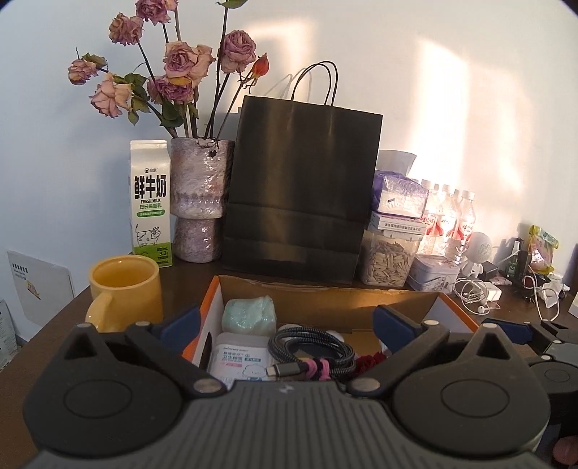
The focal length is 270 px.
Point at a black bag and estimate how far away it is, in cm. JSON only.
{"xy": [300, 202], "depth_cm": 47.6}
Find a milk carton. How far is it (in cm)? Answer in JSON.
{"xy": [151, 202], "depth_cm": 41.7}
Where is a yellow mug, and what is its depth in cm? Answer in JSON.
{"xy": [125, 289], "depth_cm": 25.2}
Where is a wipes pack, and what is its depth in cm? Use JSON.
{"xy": [238, 357], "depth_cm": 23.2}
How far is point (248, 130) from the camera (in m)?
0.439
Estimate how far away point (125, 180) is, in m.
0.564
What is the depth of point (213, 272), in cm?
48.4
